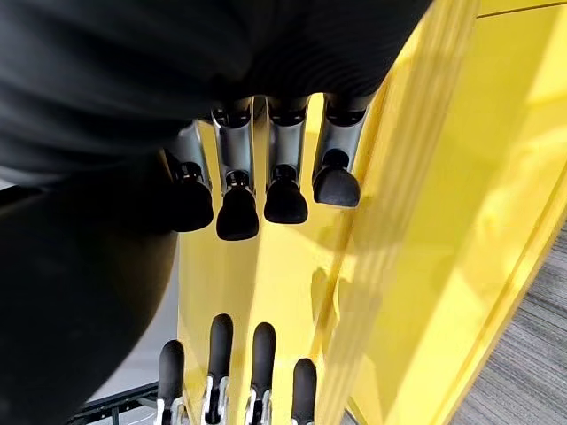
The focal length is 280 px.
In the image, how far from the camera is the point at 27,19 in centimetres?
3.3

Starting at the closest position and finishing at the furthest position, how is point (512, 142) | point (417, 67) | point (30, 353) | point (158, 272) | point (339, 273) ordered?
point (30, 353) < point (158, 272) < point (417, 67) < point (339, 273) < point (512, 142)

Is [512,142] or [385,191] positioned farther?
[512,142]

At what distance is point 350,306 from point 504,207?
1.263ft

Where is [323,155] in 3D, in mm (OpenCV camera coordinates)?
(21, -27, 108)

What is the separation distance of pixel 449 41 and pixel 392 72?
0.027 m

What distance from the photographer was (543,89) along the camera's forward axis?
0.345 m

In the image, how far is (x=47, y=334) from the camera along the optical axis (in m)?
0.055

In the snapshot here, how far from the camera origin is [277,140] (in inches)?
4.17

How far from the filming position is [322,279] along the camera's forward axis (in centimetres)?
16.3

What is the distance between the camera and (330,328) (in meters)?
0.158

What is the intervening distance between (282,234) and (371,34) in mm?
138

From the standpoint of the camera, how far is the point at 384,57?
68 millimetres

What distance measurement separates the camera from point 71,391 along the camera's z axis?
2.33 inches

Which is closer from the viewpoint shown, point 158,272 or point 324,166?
point 158,272

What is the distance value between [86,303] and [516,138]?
50.5 cm

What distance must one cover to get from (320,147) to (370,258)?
2.67 inches

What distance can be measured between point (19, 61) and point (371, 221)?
130 millimetres

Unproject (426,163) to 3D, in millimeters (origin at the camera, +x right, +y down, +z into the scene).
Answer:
(77, -31, 139)

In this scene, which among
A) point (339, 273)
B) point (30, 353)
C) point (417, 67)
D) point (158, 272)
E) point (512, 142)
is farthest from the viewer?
point (512, 142)

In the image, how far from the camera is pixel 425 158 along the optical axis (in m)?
0.137

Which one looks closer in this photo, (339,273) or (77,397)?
(77,397)

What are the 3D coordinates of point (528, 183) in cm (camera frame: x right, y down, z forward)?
(34.7, -5.7, 37.5)
